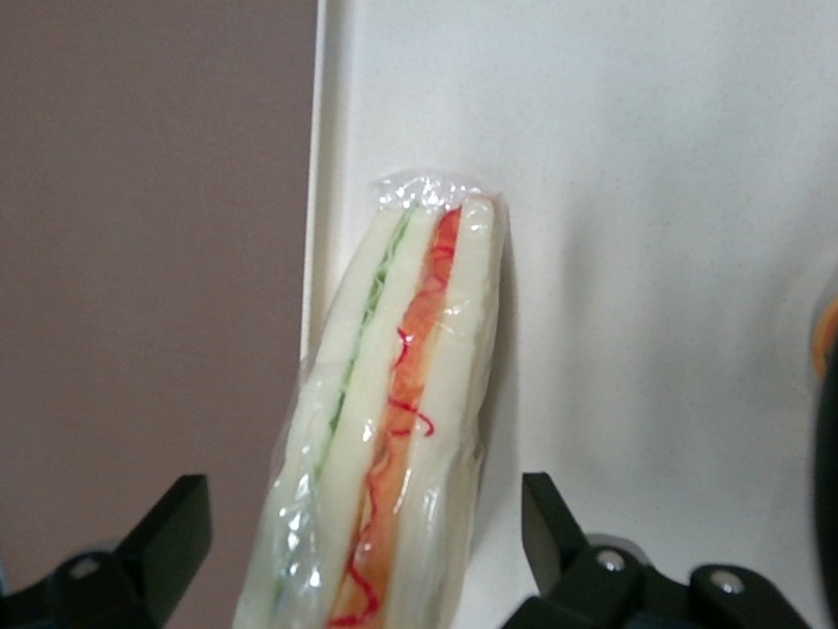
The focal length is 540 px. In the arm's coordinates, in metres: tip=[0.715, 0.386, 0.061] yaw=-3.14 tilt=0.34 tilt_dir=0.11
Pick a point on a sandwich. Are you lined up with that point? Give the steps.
Sandwich: pixel (398, 421)
Spot straight below the gripper: (370, 479)
Gap right in the picture ≈ 0.008 m
Gap up in the picture ≈ 0.018 m
Picture right, in the arm's axes = (cos(yaw), sin(yaw)) = (cos(-3.14), sin(-3.14)) = (-1.000, -0.002)
Picture up, in the arm's axes = (-sin(yaw), cos(yaw)) = (0.002, -1.000)
Move = gap right × picture right + gap up × picture up = 0.008 × (-1.000, -0.002) + 0.018 × (0.002, -1.000) = (-0.008, -0.018) m
Target = tip + move = (0.715, 0.386) + (-0.008, -0.018) = (0.707, 0.368) m
Length of the move = √((-0.008)² + (-0.018)²) = 0.01970 m
Lined up (within 0.02 m)? 0.01970 < 0.02, so yes
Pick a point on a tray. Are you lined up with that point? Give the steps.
Tray: pixel (650, 168)
Spot straight below the gripper: (370, 479)
Gap right in the picture ≈ 0.074 m
Gap up in the picture ≈ 0.088 m
Picture right, in the arm's axes = (cos(yaw), sin(yaw)) = (cos(-3.14), sin(-3.14)) = (-1.000, -0.002)
Picture up, in the arm's axes = (-sin(yaw), cos(yaw)) = (0.002, -1.000)
Move = gap right × picture right + gap up × picture up = 0.074 × (-1.000, -0.002) + 0.088 × (0.002, -1.000) = (-0.074, -0.088) m
Target = tip + move = (0.715, 0.386) + (-0.074, -0.088) = (0.641, 0.298) m
Length of the move = √((-0.074)² + (-0.088)²) = 0.115 m
Lined up (within 0.02 m)? 0.115 ≥ 0.02, so no
